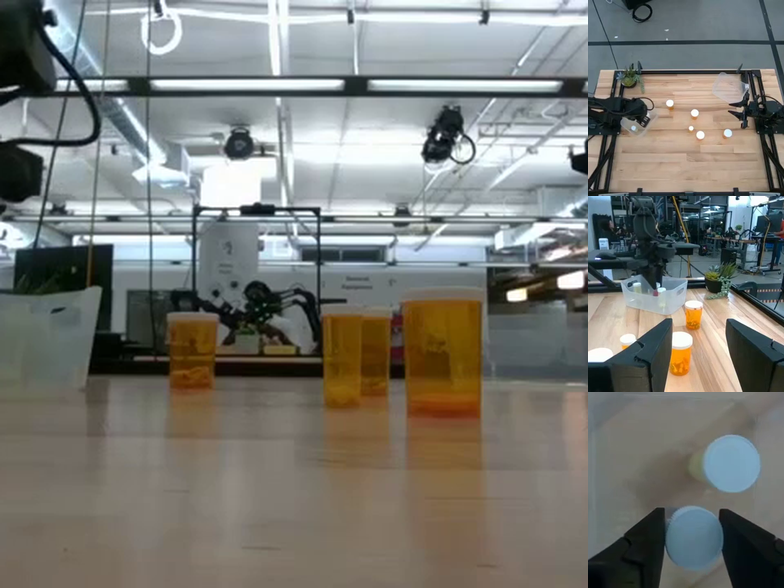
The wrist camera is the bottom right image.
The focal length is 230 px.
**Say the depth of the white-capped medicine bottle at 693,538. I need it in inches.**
about 4.0 in

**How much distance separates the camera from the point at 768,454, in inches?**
about 7.1 in

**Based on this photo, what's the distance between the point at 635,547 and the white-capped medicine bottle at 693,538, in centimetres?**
about 3.9 cm

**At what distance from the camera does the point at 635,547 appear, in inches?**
about 2.6 in

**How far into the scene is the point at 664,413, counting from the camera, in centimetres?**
about 16.6 cm

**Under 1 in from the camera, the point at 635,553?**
no

